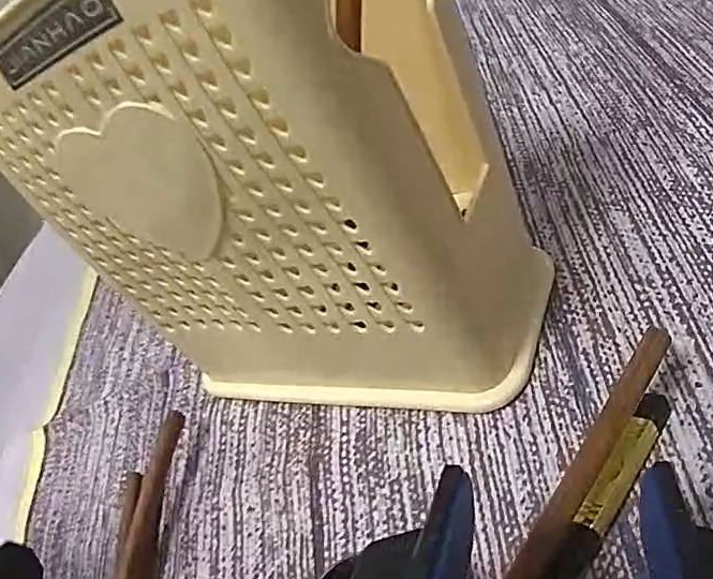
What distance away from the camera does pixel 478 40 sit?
35.5 centimetres

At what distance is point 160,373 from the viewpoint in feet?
0.896

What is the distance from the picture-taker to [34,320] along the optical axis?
1.288 feet

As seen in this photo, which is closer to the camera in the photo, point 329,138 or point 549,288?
point 329,138

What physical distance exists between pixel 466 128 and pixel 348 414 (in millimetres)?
98

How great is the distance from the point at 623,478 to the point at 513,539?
3.3 centimetres

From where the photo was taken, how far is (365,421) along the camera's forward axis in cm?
20.3

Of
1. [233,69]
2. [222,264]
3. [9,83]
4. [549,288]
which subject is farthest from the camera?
[549,288]

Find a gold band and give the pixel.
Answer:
(621, 475)

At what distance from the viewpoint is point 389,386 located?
0.197 m

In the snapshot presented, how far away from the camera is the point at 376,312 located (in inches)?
6.58

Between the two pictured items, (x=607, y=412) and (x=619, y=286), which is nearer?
(x=607, y=412)

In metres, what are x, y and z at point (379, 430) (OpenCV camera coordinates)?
(0.006, 0.042, 0.198)

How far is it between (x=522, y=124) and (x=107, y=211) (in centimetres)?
17.9

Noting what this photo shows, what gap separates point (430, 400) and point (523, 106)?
0.157 m

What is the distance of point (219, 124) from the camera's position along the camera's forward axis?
13.0 centimetres

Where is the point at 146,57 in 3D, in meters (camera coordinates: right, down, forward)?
(-0.044, -0.045, 0.122)

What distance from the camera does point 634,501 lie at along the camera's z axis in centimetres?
14.2
